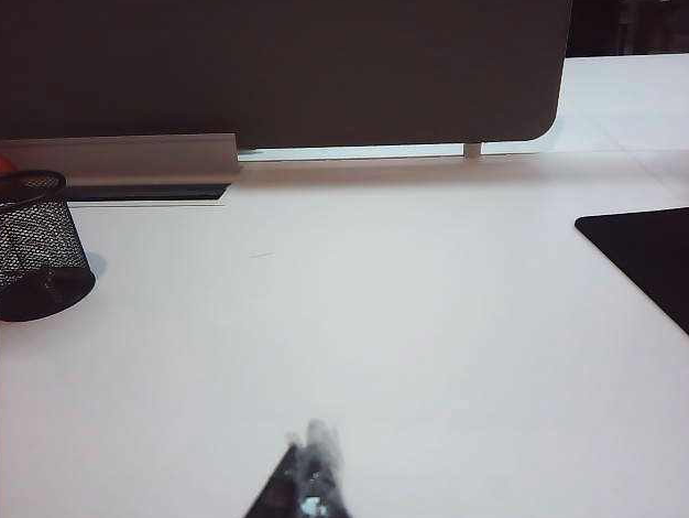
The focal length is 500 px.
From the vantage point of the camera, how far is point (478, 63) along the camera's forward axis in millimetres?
617

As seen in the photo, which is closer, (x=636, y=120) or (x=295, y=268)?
(x=295, y=268)

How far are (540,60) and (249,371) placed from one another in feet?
1.685

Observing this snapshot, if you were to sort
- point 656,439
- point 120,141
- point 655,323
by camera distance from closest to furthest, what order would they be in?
1. point 656,439
2. point 655,323
3. point 120,141

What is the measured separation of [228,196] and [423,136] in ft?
0.886

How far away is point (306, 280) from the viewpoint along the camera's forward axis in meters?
0.444

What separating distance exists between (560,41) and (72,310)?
0.597 meters

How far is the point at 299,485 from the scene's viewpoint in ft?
0.272

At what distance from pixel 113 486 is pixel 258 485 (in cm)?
7.9

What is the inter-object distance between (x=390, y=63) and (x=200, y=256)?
339 millimetres

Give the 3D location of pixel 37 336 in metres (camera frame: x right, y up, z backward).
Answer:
(-0.240, -0.061, -0.397)

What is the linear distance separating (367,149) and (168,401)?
0.502 meters

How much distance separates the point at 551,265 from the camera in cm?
44.2

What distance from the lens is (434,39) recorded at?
606mm

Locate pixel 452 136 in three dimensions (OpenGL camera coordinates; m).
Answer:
(0.146, 0.165, -0.670)

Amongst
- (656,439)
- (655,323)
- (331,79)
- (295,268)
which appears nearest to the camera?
(656,439)

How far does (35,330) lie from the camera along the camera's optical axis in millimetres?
405

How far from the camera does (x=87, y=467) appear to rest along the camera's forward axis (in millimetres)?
286

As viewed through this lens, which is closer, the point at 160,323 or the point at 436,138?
the point at 160,323

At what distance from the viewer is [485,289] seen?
0.416 meters

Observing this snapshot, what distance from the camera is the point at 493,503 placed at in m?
0.251

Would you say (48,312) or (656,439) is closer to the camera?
(656,439)

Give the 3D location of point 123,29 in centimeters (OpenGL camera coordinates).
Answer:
(-27.8, 28.9, -63.7)
